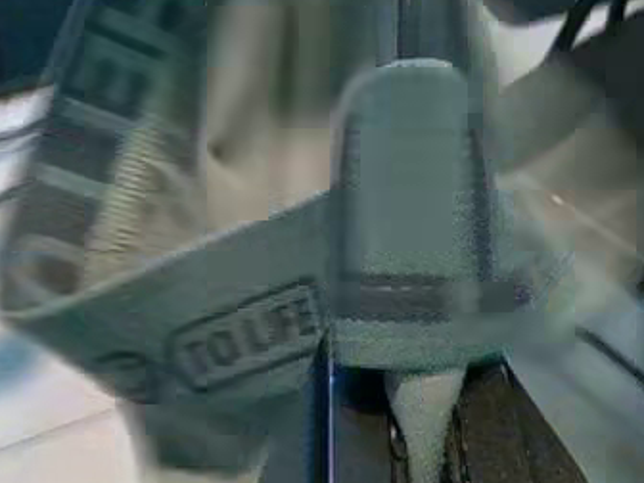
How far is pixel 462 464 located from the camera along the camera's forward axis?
72 millimetres

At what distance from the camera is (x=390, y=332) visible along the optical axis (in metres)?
0.08

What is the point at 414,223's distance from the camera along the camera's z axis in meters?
0.08

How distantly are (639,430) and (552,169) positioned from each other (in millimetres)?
411

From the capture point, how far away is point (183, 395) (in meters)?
0.13

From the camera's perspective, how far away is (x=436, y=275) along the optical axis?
77mm

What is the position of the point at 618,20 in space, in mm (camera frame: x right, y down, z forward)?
(328, -247, 848)

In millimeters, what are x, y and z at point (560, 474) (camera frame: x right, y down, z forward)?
(23, 22, 75)

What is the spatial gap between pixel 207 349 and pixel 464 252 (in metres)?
0.06

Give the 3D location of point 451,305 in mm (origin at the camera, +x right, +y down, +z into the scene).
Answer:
(13, 6, 76)

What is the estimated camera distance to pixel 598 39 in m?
0.83

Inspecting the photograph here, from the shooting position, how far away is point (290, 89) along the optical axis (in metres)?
0.18

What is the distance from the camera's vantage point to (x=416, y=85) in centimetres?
8.4

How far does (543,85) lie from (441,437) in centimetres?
77.2

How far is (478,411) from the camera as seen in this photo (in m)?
0.07
